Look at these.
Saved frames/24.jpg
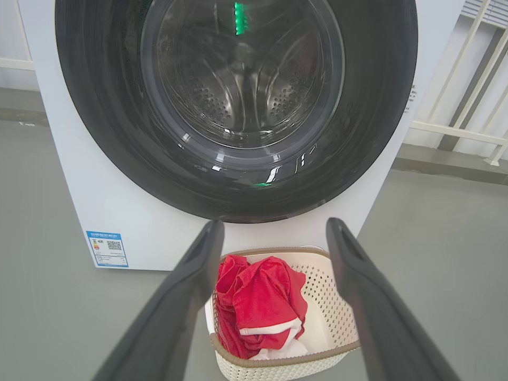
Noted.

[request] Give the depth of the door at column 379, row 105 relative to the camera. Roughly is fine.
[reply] 40 cm
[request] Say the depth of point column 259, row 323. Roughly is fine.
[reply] 48 cm
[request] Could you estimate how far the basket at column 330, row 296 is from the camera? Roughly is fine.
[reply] 60 cm
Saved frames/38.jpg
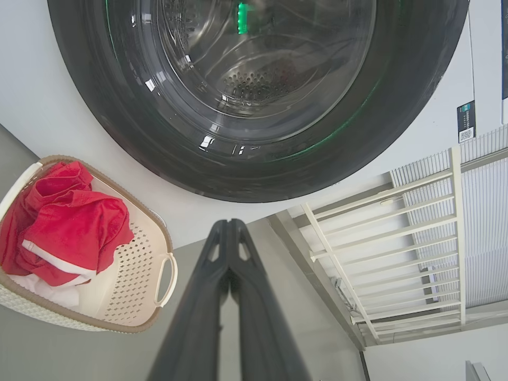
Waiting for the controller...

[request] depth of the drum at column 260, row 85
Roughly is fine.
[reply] 43 cm
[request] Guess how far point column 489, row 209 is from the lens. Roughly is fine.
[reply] 177 cm
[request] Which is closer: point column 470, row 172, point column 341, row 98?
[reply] Point column 341, row 98
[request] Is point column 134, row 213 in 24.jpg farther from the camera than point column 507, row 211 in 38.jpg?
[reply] No
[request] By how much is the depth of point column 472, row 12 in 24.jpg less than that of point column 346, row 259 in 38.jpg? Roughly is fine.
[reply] 98 cm
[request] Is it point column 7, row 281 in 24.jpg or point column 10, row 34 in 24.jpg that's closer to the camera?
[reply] Point column 7, row 281 in 24.jpg
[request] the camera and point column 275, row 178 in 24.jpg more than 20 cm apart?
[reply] Yes
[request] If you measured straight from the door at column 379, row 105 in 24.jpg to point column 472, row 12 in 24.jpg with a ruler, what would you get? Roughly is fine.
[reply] 151 cm
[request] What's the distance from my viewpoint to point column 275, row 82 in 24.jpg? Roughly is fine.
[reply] 45 cm
